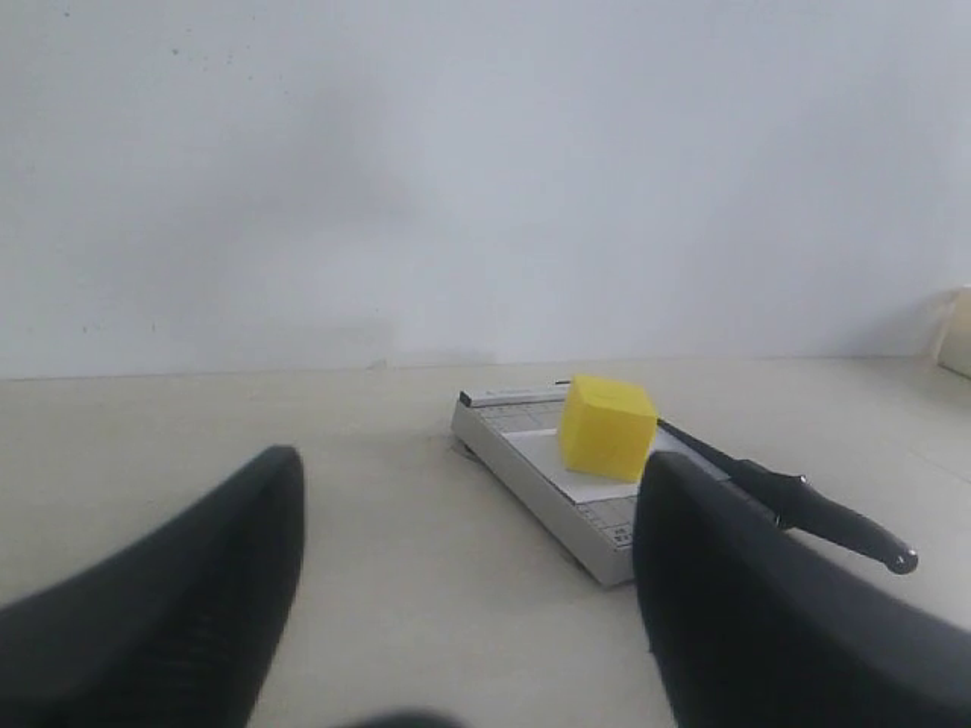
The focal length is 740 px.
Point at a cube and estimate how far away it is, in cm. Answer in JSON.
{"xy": [609, 423], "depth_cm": 58.1}
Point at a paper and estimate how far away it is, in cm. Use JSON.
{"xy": [537, 446], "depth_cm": 62.4}
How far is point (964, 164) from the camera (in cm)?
112.1
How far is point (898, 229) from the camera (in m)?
1.122
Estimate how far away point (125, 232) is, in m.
0.622
